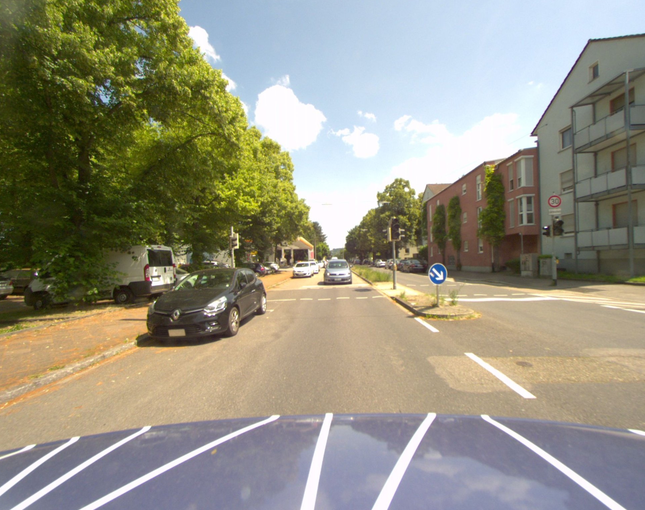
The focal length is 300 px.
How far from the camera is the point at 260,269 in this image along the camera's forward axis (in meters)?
28.9

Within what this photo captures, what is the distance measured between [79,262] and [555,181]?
2581 cm

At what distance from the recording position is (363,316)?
8795 mm

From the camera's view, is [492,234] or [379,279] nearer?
[379,279]

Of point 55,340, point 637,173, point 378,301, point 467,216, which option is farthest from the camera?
point 467,216

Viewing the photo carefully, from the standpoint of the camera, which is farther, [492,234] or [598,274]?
[492,234]

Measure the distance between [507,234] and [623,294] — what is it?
42.4 ft

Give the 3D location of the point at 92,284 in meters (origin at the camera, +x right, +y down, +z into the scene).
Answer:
(-7.19, 0.93, 9.71)

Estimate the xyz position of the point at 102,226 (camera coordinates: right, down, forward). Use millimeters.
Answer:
(-6415, -834, 9103)

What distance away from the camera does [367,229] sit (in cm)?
7419

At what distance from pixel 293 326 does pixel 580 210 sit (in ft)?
64.7

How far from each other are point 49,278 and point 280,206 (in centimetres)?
1974

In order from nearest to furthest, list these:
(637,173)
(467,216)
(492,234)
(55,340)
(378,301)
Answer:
1. (55,340)
2. (378,301)
3. (637,173)
4. (492,234)
5. (467,216)

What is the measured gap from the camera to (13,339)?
6.71m

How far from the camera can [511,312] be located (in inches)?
352

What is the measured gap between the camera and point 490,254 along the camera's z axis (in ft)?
80.9

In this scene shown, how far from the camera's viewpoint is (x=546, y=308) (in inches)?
368

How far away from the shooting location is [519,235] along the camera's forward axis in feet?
74.3

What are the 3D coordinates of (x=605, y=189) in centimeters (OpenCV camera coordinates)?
(1419, -326, 1493)

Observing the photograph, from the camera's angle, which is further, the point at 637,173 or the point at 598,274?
the point at 598,274

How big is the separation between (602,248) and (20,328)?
2315 cm

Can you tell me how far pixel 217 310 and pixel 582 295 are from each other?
14.0 metres

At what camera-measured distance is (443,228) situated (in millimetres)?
34662
